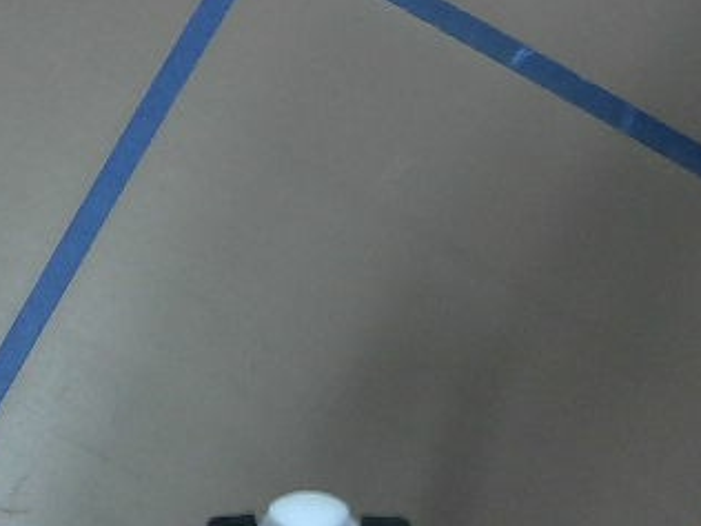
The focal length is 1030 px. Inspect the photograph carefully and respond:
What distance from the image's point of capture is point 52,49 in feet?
1.142

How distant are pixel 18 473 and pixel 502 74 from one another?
21.6cm

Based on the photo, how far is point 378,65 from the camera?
35.9cm

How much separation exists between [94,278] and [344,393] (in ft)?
0.311

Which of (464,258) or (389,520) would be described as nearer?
(389,520)

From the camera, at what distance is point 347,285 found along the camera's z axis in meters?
0.357

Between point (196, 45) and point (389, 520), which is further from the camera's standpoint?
point (196, 45)

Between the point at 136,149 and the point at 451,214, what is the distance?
111 millimetres

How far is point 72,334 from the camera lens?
348 mm

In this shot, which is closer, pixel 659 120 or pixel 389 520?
pixel 389 520

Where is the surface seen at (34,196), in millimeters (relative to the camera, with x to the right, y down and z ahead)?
(-109, -23, 347)

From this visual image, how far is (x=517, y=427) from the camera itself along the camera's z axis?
36.2 centimetres

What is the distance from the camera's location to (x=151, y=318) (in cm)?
35.0

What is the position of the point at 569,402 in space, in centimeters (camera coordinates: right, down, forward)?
(7.3, 4.7, 36.4)

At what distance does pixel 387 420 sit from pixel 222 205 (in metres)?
0.093

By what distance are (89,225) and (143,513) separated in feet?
0.329

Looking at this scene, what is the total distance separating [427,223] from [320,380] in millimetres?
65

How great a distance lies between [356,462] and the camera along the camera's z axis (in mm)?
357

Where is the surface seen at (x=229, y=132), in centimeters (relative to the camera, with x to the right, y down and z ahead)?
(-4.2, -4.6, 35.4)

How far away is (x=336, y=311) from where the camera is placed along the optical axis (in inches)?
14.04

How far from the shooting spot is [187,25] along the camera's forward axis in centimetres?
35.3
